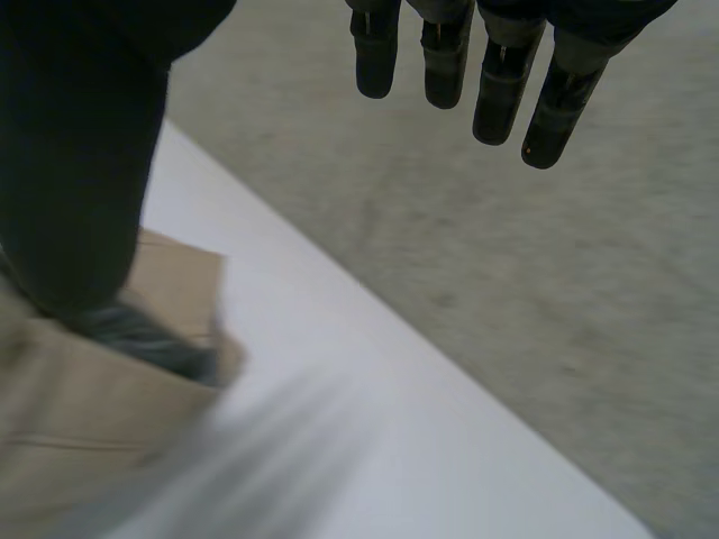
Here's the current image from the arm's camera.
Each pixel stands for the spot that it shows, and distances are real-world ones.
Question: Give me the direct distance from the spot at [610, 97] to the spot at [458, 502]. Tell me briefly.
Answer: It's about 0.543 m.

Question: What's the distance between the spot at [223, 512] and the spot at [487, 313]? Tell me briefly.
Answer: Looks like 0.454 m.

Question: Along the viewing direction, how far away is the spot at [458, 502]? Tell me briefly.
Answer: About 0.508 m from the camera.

